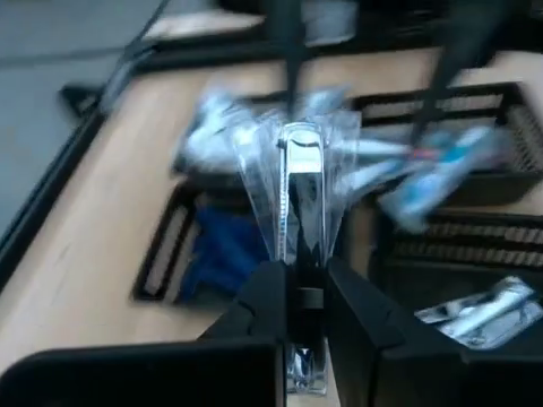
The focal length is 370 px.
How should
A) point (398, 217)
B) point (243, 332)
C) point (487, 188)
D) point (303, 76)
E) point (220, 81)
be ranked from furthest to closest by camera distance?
point (220, 81) > point (487, 188) > point (398, 217) > point (303, 76) > point (243, 332)

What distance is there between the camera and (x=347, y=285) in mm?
85

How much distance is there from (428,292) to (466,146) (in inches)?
4.64

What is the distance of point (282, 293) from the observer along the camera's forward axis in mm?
80

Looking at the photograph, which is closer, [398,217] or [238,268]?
[398,217]

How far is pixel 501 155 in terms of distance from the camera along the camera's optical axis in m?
0.32

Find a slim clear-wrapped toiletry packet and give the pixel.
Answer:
(292, 170)

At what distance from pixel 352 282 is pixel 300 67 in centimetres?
9.8

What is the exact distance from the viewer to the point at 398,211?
238mm

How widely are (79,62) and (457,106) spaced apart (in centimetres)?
282.4

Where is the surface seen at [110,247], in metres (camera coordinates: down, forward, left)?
(0.043, 0.363, 0.160)

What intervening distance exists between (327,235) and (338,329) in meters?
0.02

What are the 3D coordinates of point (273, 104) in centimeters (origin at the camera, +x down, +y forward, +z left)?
(-10.2, 38.0, -0.2)

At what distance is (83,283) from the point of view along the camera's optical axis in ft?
1.12

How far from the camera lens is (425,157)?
0.28m

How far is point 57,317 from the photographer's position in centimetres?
32.5

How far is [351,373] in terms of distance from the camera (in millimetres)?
71

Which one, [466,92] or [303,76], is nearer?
[303,76]
